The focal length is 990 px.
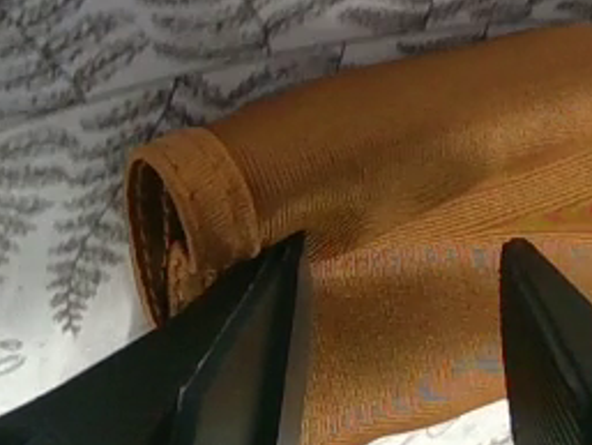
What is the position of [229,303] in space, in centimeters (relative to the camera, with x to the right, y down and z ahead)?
(-0.7, 0.9, 11.4)

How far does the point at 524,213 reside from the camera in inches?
6.25

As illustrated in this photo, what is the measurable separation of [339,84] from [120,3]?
34mm

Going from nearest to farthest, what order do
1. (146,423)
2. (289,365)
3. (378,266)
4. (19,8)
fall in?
(146,423) < (19,8) < (289,365) < (378,266)

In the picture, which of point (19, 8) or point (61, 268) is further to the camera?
point (61, 268)

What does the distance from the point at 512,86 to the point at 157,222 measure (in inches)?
2.10

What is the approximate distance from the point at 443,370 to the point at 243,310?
7.1 centimetres

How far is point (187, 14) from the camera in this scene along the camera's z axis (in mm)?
122

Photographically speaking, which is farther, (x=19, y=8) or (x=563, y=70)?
(x=563, y=70)

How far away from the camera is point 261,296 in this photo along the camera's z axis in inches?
4.62

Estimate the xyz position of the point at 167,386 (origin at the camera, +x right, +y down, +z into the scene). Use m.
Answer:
(-0.011, 0.014, 0.091)

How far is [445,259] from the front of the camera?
16.1 cm

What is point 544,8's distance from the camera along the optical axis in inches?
5.91

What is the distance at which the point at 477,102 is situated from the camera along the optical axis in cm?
13.9

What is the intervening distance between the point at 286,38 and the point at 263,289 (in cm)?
3.4

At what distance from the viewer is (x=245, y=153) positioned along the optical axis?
0.13m

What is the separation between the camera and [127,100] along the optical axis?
0.13 m

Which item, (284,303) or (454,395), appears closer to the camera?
(284,303)

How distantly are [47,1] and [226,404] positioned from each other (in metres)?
0.05

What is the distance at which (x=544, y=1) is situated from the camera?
0.15 m

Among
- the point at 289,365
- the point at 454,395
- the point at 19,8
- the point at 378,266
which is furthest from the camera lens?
the point at 454,395

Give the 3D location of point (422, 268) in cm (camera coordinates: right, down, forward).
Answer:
(2.1, 0.7, 16.1)

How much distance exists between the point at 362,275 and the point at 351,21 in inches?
1.68
